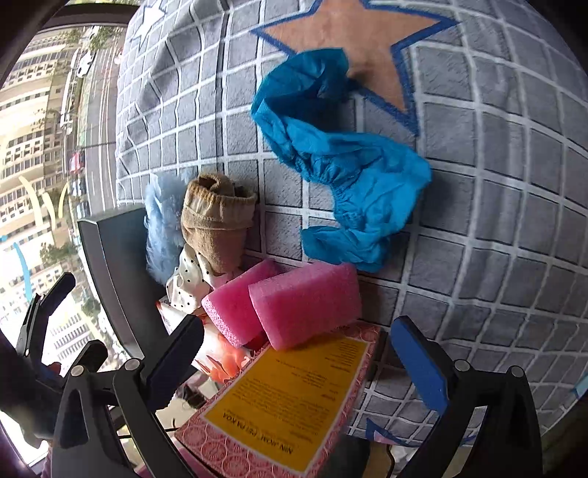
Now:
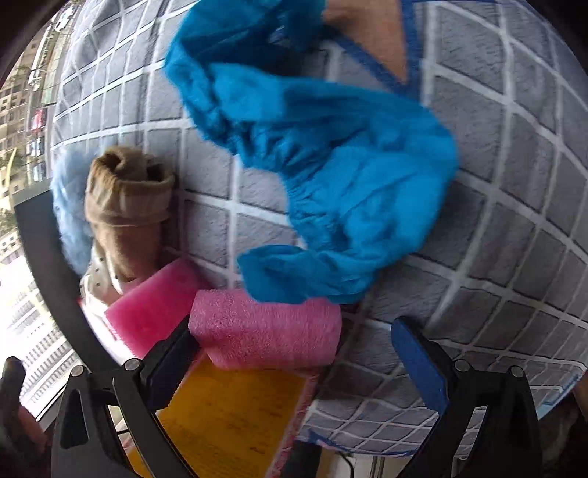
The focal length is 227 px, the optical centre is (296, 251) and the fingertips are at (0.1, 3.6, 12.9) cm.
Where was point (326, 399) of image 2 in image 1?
[382, 378]
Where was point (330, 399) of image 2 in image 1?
[386, 378]
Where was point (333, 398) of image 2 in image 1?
[388, 375]
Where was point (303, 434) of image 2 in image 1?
[362, 425]
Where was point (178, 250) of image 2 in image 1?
[259, 252]
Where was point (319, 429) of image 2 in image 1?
[377, 417]
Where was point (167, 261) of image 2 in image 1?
[250, 260]
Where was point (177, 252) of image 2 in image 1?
[257, 254]
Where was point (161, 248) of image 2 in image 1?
[245, 250]
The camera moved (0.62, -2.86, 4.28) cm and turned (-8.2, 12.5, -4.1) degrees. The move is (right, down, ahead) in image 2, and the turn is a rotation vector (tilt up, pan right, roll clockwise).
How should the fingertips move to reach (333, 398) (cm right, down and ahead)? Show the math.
Match in image 1: (388, 375)
Lens distortion: large, but it mostly cancels out here
Without the rotation = (388, 375) rotated by (8.2, -12.5, 4.1) degrees = (324, 334)
Parallax in y = 334 - 398 = -64 px
Pixels from centre = 334 - 251 = 83 px
Depth = (focal length * move down - pixels from centre * move ahead) / parallax = (227 * (-2.86) - 83 * 4.28) / (-64) = (-649.22 - 355.24) / (-64) = -1004.46 / (-64) = 15.7 cm
Right of the camera ~ 3.0 cm
Down from the camera ~ 12.1 cm
Offset = (right, down, depth) - fingertips = (3.0, 12.1, 15.7) - (0.1, 3.6, 12.9) = (2.9, 8.5, 2.8) cm
Would closing now pinch that exact spot? no
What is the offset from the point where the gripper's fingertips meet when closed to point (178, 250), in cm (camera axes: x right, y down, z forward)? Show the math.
Match in image 1: (259, 252)
Lens distortion: large, but it mostly cancels out here
Without the rotation = (259, 252) rotated by (8.2, -12.5, 4.1) degrees = (206, 213)
Parallax in y = 213 - 250 = -37 px
Pixels from centre = 213 - 251 = -38 px
Depth = (focal length * move down - pixels from centre * move ahead) / parallax = (227 * (-2.86) - (-38) * 4.28) / (-37) = (-649.22 - (-162.64)) / (-37) = -486.58 / (-37) = 13.2 cm
Right of the camera ~ -7.6 cm
Down from the camera ~ -0.1 cm
Offset = (right, down, depth) - fingertips = (-7.6, -0.1, 13.2) - (0.1, 3.6, 12.9) = (-7.7, -3.7, 0.3) cm
Would closing now pinch that exact spot? no
